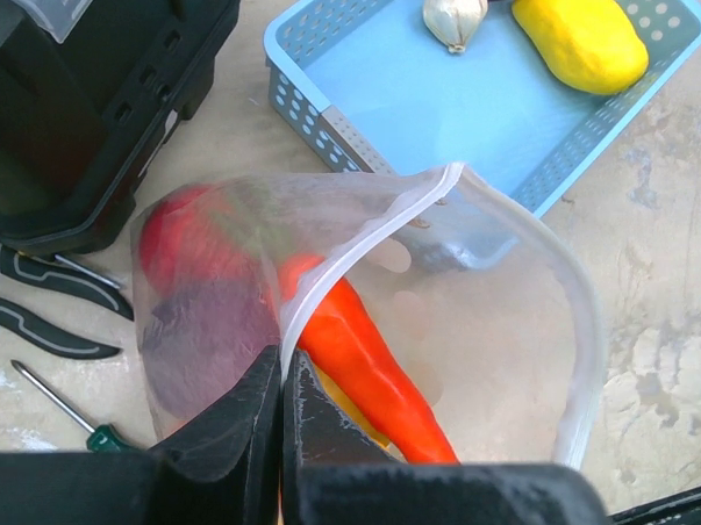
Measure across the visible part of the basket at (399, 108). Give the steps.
Actual span: about 26.9 cm
Edge pixels: (272, 104), (643, 104)
Span in pixels = 643 - 272 = 371 px
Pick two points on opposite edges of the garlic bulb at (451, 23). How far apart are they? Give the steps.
Actual span: about 4.2 cm
Edge pixels: (426, 23), (479, 23)
Span in pixels = 479 - 426 = 53 px
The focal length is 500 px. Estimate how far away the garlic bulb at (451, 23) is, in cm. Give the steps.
Distance = focal length * actual span / span in pixels = 500 * 4.2 / 53 = 39.6 cm
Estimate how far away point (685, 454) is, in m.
0.41
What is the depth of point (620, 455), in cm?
40.1
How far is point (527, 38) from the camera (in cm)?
44.4
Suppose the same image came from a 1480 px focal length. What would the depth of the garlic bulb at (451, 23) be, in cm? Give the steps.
Distance = focal length * actual span / span in pixels = 1480 * 4.2 / 53 = 117.3 cm
